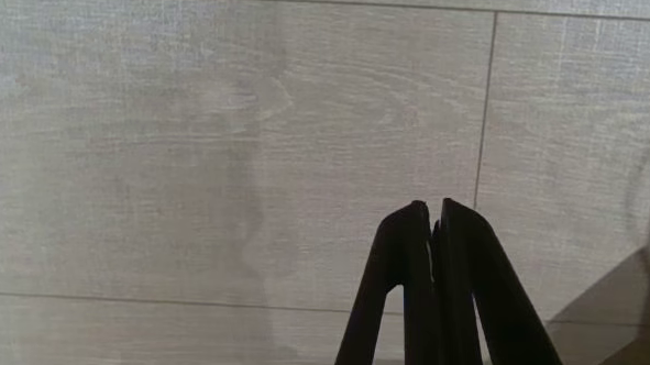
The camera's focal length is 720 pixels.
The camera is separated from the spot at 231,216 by 45.6 centimetres.
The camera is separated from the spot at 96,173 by 45.5 centimetres.
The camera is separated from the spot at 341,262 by 46.0 centimetres.
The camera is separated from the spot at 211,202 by 45.5 centimetres.
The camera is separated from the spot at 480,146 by 42.8 centimetres.
